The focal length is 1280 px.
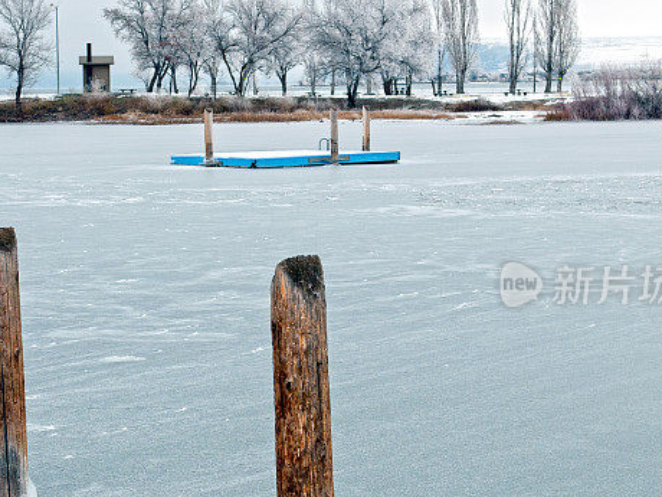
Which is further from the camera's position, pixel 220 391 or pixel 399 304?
pixel 399 304

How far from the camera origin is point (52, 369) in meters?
9.48

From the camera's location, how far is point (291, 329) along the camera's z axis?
4.73 m

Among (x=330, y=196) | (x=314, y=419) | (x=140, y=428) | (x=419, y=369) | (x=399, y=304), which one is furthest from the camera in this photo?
(x=330, y=196)

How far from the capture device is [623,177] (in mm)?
28541

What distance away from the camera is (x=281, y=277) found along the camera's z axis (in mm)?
4728

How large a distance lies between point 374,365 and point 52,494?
352 cm

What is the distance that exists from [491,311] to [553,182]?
16.4 m

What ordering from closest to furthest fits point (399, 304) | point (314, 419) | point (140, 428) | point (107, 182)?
point (314, 419), point (140, 428), point (399, 304), point (107, 182)

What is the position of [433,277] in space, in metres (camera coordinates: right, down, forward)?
(1.11, 0.31, 14.04)

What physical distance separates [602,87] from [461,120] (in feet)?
27.9

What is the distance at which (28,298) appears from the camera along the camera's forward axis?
12719 mm

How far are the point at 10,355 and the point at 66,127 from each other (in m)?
72.4

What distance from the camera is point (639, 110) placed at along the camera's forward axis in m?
69.8

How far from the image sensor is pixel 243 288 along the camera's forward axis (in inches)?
521

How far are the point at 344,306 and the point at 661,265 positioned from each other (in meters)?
4.42

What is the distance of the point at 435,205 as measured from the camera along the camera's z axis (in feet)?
74.8

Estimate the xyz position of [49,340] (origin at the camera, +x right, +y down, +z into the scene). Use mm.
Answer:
(-2334, 764, 10512)

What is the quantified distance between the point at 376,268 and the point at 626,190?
1163cm

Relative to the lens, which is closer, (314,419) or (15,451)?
(314,419)

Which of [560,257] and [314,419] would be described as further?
[560,257]

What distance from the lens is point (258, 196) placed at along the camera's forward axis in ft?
82.9

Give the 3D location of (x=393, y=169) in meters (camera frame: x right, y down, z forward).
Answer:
(1.62, -2.05, 33.57)
